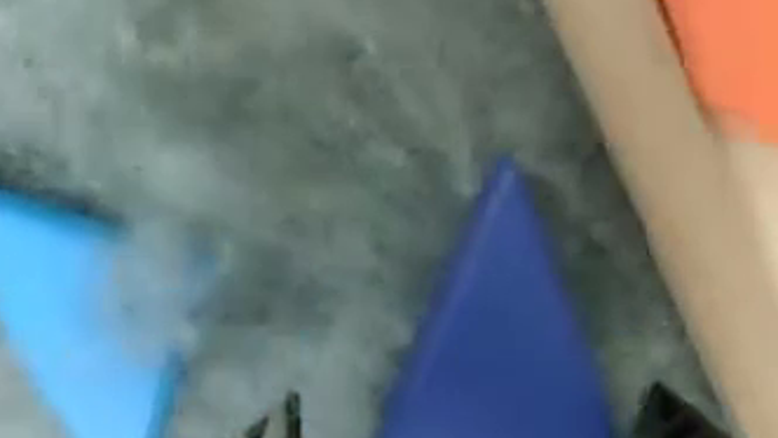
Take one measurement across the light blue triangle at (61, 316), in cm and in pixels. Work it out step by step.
Real size ≈ 1.4 cm
Edge pixels: (12, 348), (115, 283)
Size in the image = √((115 - 12)² + (348 - 283)²) = 122 px
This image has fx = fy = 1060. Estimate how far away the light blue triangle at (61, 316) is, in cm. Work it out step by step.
Distance from the camera = focal length × real size / size in the image = 1060 × 1.4 / 122 = 12.2 cm
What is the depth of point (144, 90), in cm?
12.5
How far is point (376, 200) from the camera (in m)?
0.127
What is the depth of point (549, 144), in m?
0.126
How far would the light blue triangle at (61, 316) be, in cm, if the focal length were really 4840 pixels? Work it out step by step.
Distance from the camera = focal length × real size / size in the image = 4840 × 1.4 / 122 = 55.5 cm
